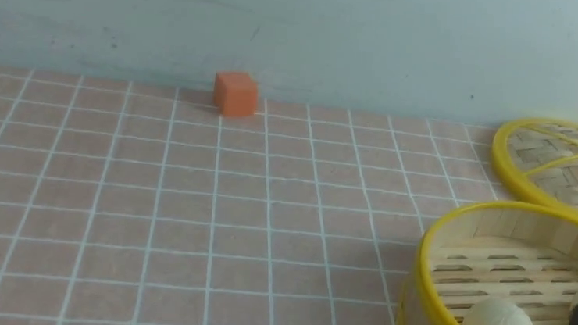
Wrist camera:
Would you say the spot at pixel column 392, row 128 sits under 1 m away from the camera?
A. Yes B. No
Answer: A.
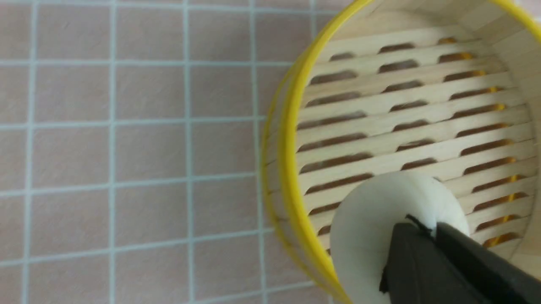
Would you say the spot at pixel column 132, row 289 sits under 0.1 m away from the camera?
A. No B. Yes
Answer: A.
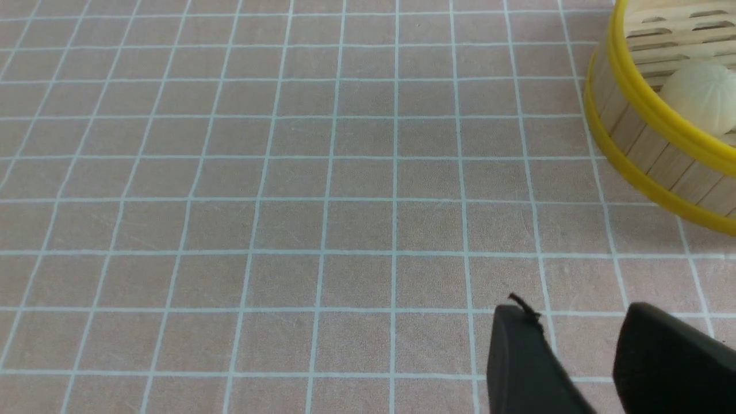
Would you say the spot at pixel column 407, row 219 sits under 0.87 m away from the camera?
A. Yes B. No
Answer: A.
